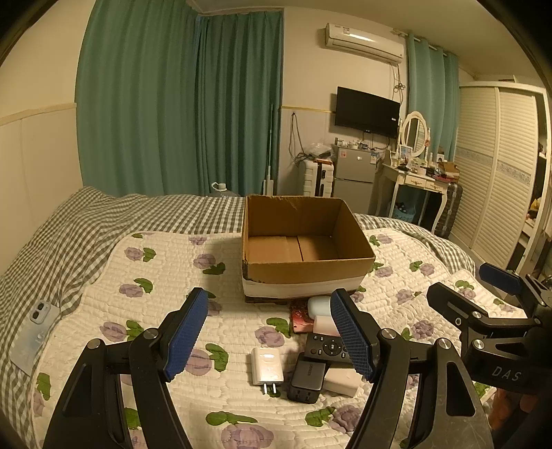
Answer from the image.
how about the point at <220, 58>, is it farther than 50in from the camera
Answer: yes
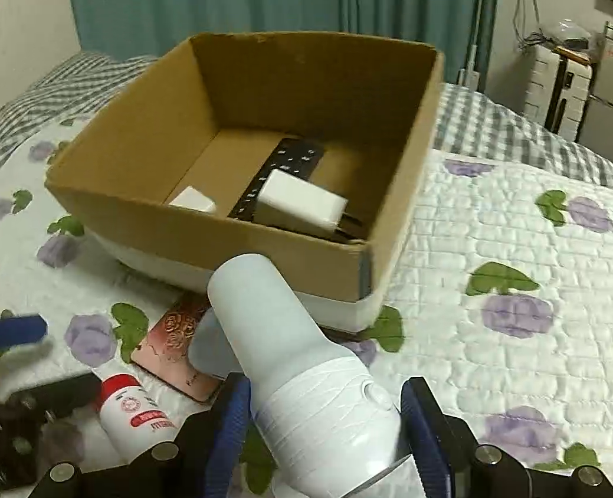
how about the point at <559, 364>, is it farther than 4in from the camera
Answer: yes
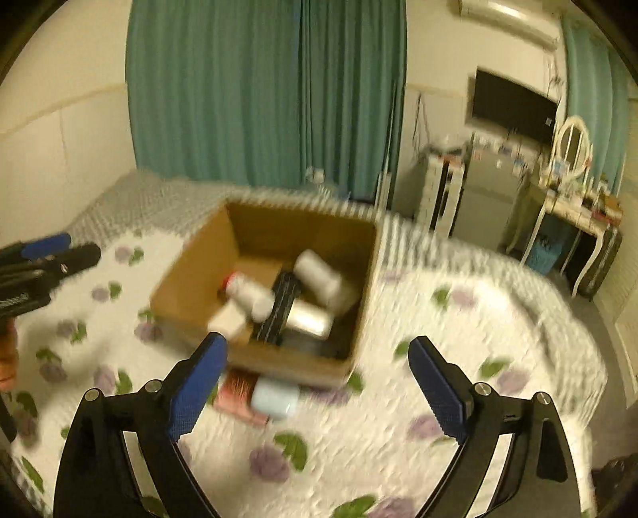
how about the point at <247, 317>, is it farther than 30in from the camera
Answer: no
